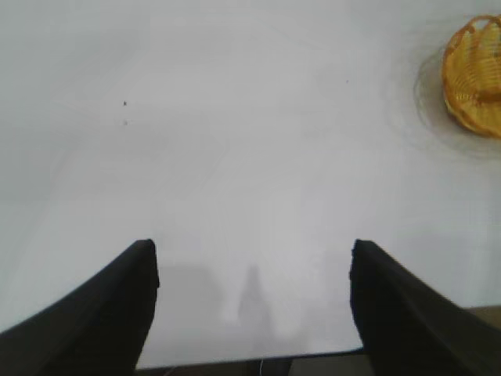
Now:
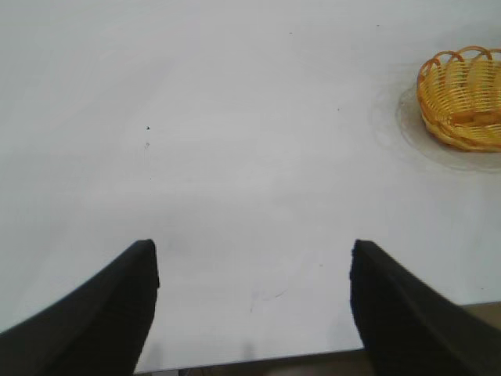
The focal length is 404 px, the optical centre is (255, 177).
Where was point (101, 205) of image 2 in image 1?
[77, 196]
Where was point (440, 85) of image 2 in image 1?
[470, 56]
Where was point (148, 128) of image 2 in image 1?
[125, 103]
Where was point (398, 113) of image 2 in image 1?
[417, 86]
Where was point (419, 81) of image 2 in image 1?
[447, 54]
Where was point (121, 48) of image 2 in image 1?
out of view
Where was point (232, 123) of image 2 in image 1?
[223, 97]
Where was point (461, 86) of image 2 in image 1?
[495, 56]
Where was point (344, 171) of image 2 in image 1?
[348, 160]
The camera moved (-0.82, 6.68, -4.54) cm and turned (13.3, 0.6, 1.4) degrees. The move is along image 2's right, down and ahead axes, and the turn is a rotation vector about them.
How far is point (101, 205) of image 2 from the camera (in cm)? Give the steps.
In image 1: (77, 196)
Lens distortion: small
Without the rotation = (77, 196) rotated by (-13.3, -0.6, -1.4) degrees = (66, 298)
Parallax in y = 298 - 205 = 93 px
Pixels from centre = 298 - 177 = 121 px
Depth = (focal length * move down - pixels from centre * move ahead) / parallax = (404 * 6.68 - 121 * (-4.54)) / 93 = (2698.72 - (-549.34)) / 93 = 3248.06 / 93 = 34.9 cm
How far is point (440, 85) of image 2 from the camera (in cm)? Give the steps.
In image 1: (470, 56)
Lens distortion: small
Without the rotation = (470, 56) rotated by (-13.3, -0.6, -1.4) degrees = (454, 149)
Parallax in y = 149 - 85 = 64 px
Pixels from centre = 149 - 177 = -28 px
Depth = (focal length * move down - pixels from centre * move ahead) / parallax = (404 * 6.68 - (-28) * (-4.54)) / 64 = (2698.72 - 127.12) / 64 = 2571.6 / 64 = 40.2 cm
